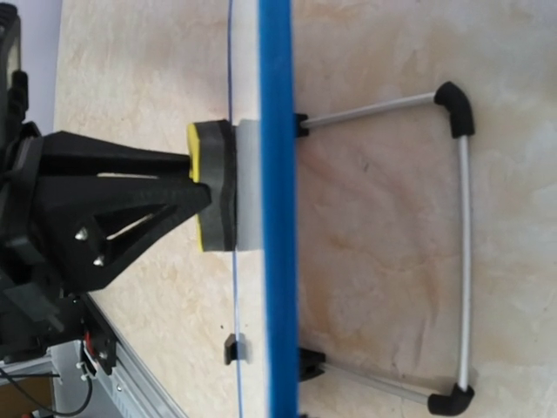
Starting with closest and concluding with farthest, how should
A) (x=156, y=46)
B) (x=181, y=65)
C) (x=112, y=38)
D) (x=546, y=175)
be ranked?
(x=546, y=175) → (x=181, y=65) → (x=156, y=46) → (x=112, y=38)

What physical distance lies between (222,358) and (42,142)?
0.749 ft

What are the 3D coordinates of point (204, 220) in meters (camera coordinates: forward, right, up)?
(0.224, -0.035, -0.006)

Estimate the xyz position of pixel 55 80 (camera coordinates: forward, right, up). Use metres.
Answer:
(0.636, -0.342, 0.201)

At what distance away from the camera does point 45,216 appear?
7.10 inches

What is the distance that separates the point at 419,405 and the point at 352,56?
191 mm

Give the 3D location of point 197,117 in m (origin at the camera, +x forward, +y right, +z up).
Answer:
(0.342, -0.060, 0.071)

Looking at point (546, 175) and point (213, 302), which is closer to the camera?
point (546, 175)

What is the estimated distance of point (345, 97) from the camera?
0.776ft

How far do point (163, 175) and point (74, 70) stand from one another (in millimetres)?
426

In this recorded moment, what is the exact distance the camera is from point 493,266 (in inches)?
7.32

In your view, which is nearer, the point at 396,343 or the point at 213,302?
the point at 396,343

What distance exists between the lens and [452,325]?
20.4cm

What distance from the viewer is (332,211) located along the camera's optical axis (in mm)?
252

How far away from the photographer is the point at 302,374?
264mm

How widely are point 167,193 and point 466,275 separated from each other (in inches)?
5.72

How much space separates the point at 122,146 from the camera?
8.44 inches

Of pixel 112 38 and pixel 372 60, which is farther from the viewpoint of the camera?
pixel 112 38

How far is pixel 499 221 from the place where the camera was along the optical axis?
7.16 inches

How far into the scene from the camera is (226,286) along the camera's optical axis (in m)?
0.338

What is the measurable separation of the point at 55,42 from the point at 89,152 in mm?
528

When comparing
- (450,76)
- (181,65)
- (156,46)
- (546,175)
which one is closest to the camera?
(546,175)

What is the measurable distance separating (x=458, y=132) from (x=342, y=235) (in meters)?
0.089
